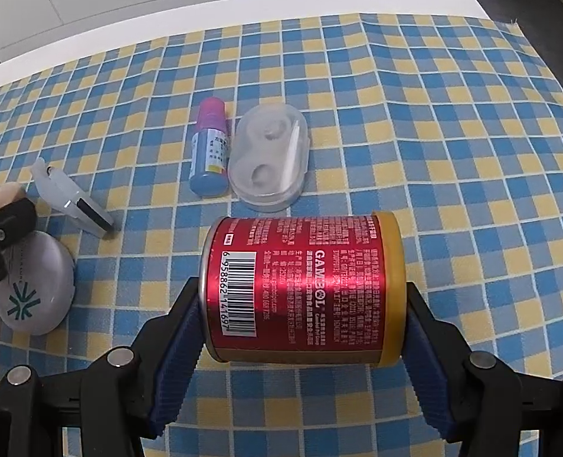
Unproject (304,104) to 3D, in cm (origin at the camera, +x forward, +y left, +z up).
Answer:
(20.1, -1.3, 7.1)

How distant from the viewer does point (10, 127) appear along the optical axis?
0.230m

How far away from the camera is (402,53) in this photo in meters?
0.212

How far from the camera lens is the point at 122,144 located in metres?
0.204

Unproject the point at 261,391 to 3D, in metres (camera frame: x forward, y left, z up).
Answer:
(0.142, 0.009, -0.069)

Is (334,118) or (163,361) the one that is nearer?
(163,361)

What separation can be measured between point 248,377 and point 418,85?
187mm

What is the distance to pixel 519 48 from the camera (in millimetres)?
209

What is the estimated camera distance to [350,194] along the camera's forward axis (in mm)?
174

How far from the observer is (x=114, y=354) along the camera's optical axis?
7.2 centimetres

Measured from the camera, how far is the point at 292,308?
0.099 m

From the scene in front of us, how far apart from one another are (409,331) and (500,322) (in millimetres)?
81

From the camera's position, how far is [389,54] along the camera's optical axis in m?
0.212

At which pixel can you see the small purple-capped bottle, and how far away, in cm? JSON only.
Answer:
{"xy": [209, 155], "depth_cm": 17.1}

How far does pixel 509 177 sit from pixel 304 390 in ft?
0.490

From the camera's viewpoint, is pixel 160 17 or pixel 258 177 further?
pixel 160 17

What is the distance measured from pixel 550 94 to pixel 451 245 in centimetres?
14.8

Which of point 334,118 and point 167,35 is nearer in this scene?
point 334,118

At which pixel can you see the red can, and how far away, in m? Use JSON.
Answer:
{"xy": [303, 288], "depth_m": 0.099}
